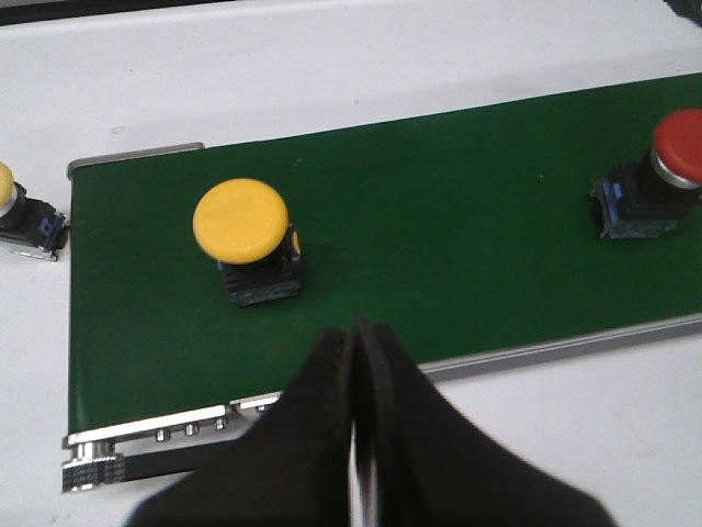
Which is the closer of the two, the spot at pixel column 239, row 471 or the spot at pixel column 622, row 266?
Should be the spot at pixel column 239, row 471.
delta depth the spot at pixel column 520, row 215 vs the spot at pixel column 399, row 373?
0.22 meters, approximately.
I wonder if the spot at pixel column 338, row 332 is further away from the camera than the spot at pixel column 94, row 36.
no
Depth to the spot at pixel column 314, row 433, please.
About 0.07 meters.
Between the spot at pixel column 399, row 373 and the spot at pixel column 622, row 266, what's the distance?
approx 0.25 meters
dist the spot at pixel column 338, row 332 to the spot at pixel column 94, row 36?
Best guess: 0.43 meters.
